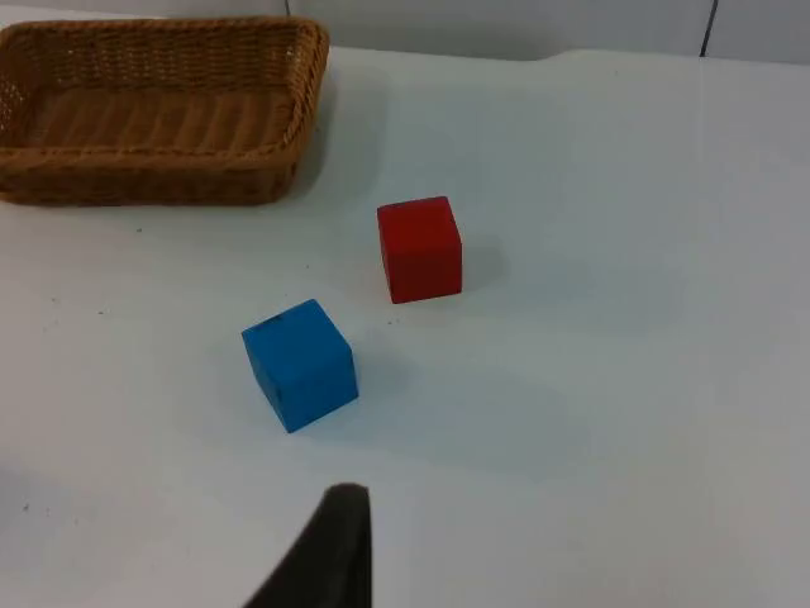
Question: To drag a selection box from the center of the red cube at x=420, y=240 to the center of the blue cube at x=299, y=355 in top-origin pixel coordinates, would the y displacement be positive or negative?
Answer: Positive

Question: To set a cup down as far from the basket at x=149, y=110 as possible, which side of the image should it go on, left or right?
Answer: Right

